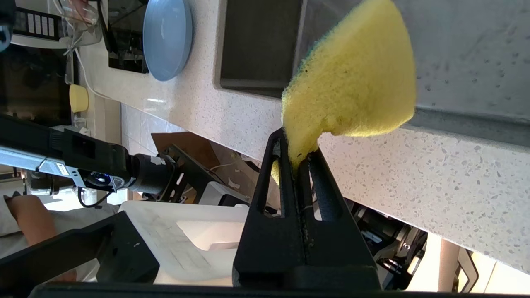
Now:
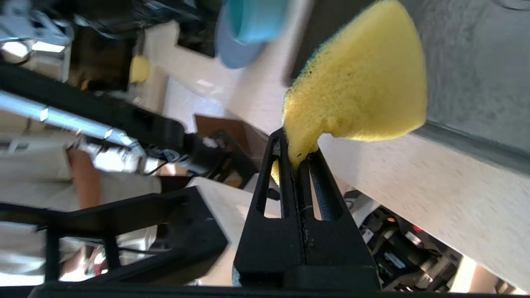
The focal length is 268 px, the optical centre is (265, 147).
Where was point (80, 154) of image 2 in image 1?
[26, 201]
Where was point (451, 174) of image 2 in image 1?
[378, 145]
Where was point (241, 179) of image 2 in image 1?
[195, 193]
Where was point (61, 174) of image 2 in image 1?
[7, 229]
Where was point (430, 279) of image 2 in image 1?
[407, 247]
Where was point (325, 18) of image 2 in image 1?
[245, 14]
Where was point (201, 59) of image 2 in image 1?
[136, 76]
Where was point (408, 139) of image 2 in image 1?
hidden
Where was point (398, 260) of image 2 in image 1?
[375, 235]
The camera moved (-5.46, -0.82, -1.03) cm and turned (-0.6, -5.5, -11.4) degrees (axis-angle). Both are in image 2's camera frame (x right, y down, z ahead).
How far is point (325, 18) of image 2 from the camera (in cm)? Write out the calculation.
In image 1: (245, 14)
Lens distortion: small
Without the rotation = (245, 14) rotated by (0.6, 5.5, 11.4) degrees = (298, 11)
Shift in x = 298 - 325 = -27 px
Pixels from centre = 298 - 265 = 33 px
Depth = (focal length × move right - pixels from centre × move ahead) / shift = (268 × (-5.46) - 33 × (-1.03)) / (-27) = (-1463.28 - (-33.99)) / (-27) = -1429.29 / (-27) = 52.9 cm
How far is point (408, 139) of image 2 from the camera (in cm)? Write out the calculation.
In image 1: hidden, so can't triangulate
Estimated depth ≈ 33.1 cm
